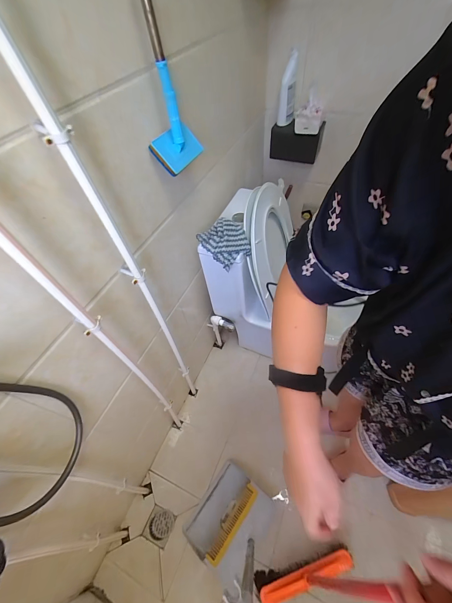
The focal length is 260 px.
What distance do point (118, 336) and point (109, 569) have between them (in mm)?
906

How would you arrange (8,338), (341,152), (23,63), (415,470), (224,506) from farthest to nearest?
(341,152) → (224,506) → (415,470) → (8,338) → (23,63)

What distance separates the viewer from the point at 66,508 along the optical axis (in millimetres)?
702

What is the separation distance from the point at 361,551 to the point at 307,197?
1454 millimetres

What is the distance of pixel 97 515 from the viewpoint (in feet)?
3.01

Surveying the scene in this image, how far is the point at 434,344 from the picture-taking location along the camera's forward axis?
26.8cm

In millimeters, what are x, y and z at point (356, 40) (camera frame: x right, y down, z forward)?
(419, -840, 825)

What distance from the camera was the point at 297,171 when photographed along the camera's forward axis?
116.6 cm

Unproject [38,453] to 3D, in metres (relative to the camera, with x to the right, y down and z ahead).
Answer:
(-0.403, 0.327, 0.550)

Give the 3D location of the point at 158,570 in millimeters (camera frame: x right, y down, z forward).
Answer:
(-246, 975, 929)

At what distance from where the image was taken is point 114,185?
0.52 m

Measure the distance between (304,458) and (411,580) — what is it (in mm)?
144

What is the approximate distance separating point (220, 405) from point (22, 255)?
1.06 metres

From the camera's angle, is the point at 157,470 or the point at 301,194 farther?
the point at 301,194

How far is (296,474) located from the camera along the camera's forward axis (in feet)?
1.00

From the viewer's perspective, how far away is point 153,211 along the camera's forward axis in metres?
0.66

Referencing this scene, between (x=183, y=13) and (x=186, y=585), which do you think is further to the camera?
(x=186, y=585)

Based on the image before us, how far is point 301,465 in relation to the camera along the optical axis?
0.31m

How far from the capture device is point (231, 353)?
1.40 meters

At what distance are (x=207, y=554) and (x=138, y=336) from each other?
2.564 ft

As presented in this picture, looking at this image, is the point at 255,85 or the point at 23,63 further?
the point at 255,85

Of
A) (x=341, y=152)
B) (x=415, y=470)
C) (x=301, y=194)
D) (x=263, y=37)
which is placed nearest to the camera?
(x=415, y=470)

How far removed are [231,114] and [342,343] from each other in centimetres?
87.8
